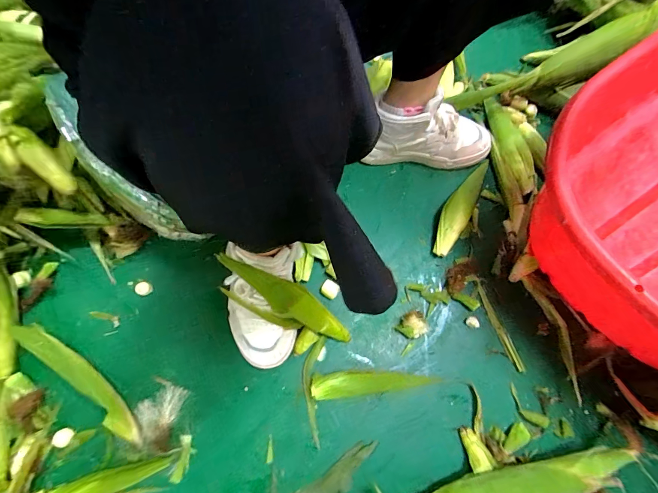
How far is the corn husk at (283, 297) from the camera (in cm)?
48.3
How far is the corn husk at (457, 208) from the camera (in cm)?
61.1
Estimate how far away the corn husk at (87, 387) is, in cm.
49.6
